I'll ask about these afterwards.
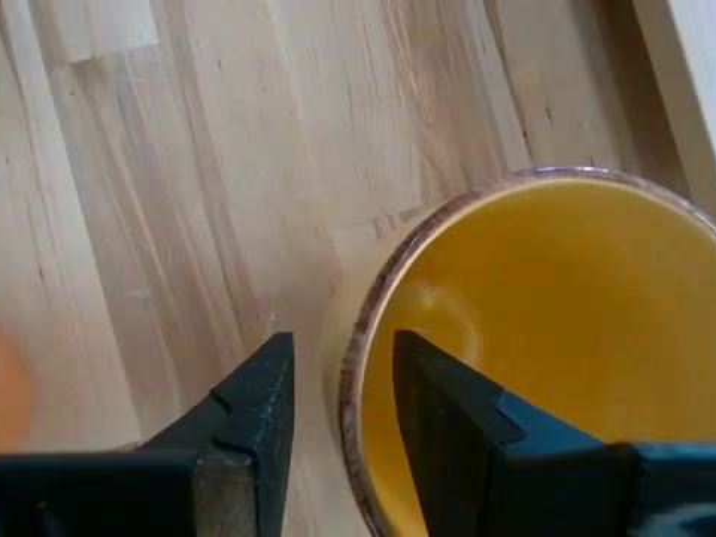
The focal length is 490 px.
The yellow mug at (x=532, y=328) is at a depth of 6in.
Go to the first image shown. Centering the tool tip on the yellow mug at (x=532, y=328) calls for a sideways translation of 2in to the right.
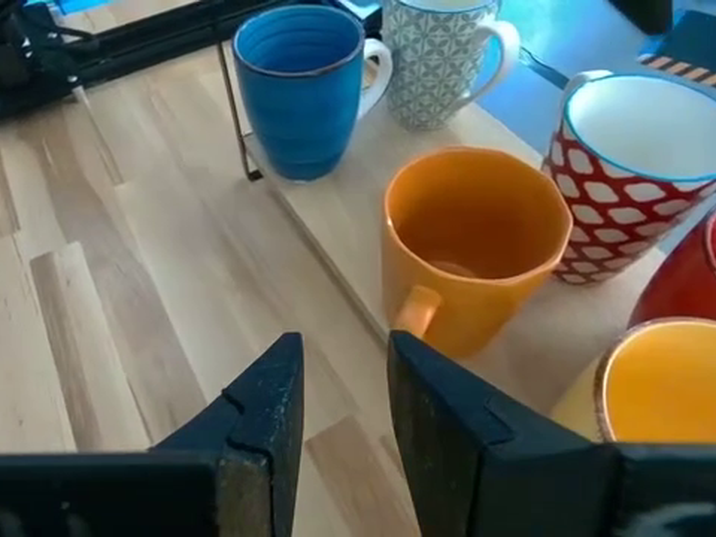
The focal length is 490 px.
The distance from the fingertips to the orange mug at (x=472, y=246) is 8in.
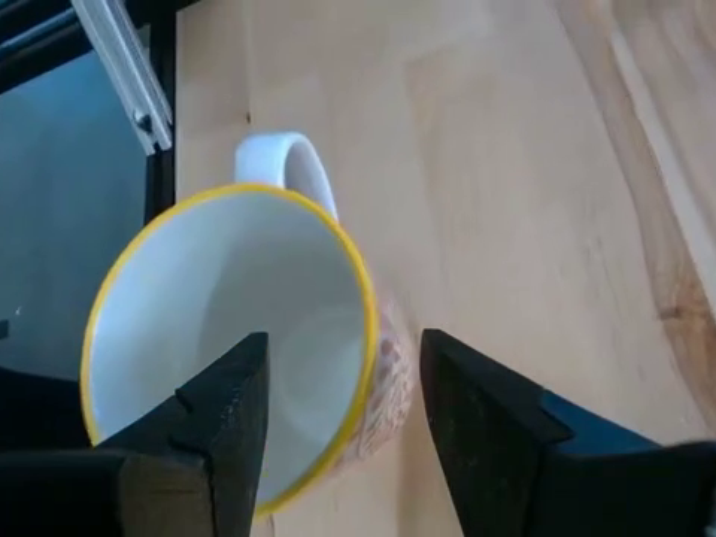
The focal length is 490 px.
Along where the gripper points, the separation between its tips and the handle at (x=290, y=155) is 2in.
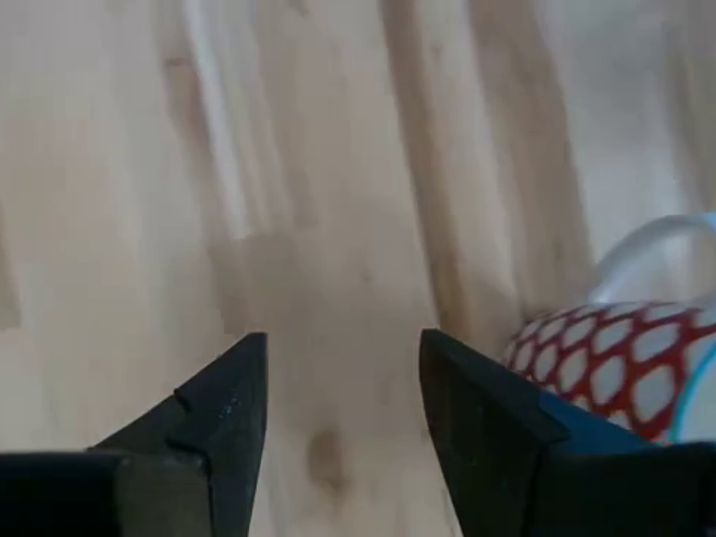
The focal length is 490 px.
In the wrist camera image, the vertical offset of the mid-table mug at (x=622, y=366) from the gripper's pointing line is 1in down.
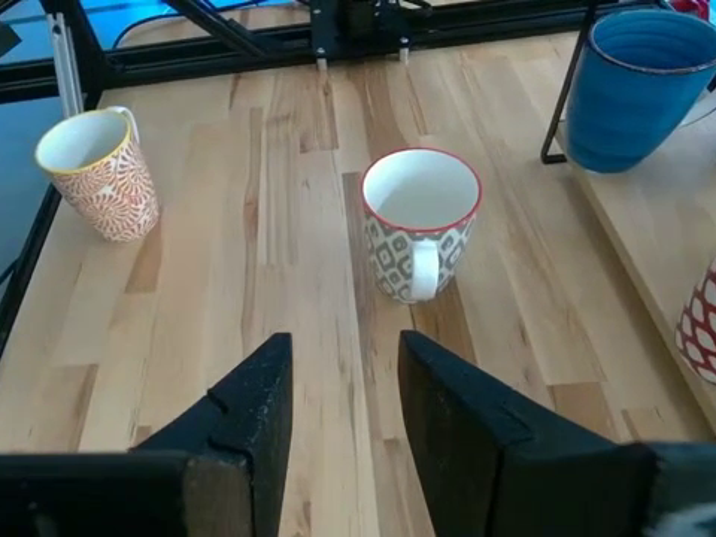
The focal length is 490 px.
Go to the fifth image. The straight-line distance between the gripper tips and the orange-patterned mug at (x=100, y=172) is 14in.
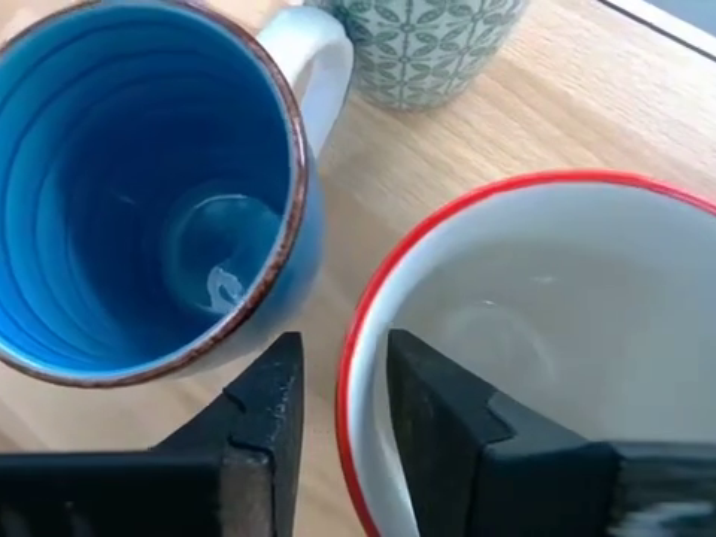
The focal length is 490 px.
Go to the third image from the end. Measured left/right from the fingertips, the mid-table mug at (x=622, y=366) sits 4in to the right.
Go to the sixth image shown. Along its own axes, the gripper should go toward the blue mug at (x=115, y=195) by 3in to the left and 1in up.
